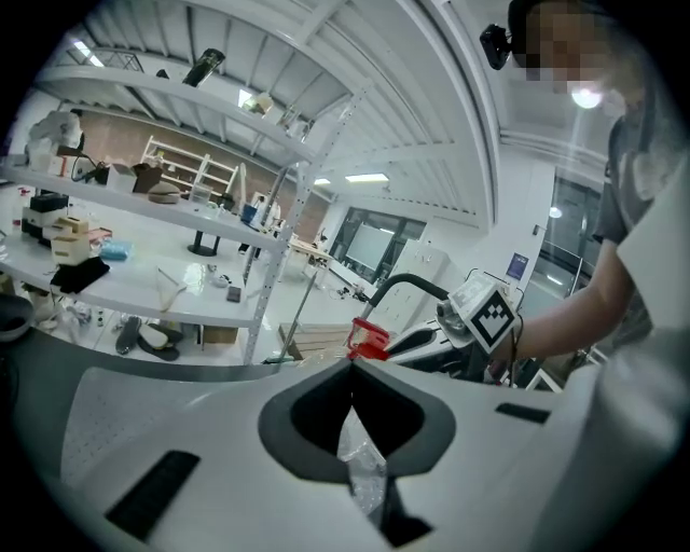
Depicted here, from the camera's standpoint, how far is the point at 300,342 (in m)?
1.413

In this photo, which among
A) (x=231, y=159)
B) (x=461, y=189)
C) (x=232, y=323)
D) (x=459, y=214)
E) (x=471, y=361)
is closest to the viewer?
(x=471, y=361)

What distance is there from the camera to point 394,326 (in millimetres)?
3252

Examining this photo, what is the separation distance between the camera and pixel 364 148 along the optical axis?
2486 mm

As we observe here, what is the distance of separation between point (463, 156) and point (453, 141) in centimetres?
34.1

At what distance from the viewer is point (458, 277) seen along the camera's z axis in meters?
2.904

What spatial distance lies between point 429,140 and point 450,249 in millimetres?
2198

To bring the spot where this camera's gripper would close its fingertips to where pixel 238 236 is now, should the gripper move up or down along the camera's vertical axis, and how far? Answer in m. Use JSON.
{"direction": "up", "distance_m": 0.216}

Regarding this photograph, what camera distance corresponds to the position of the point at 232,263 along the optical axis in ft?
8.695

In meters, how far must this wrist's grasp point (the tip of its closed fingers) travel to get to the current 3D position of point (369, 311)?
0.565

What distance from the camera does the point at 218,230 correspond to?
51.4 centimetres

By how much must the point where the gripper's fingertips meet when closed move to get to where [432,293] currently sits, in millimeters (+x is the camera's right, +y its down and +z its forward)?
(292, 5, 430)

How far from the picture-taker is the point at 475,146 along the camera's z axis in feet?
3.652

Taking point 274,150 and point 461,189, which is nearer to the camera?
point 274,150

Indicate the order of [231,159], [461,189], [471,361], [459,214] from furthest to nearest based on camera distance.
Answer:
[231,159] → [459,214] → [461,189] → [471,361]

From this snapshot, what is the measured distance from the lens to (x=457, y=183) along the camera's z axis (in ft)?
7.287

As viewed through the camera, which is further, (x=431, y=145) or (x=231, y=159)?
(x=231, y=159)

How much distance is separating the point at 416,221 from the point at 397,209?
619 mm

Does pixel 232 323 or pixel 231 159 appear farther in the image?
pixel 231 159

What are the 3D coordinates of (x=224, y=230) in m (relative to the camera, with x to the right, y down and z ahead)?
(-0.477, -0.182, 0.528)

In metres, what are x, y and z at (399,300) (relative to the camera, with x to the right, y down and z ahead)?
(1.061, 0.480, 3.289)

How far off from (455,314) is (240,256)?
3.934 meters

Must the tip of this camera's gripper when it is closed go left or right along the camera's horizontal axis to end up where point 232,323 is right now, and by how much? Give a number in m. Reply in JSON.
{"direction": "left", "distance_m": 0.577}

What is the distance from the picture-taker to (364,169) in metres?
3.264

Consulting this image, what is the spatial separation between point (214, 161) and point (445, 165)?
588.5cm

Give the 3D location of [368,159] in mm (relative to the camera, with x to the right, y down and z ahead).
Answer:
(364, -2186, 2610)

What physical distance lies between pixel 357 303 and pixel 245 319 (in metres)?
3.150
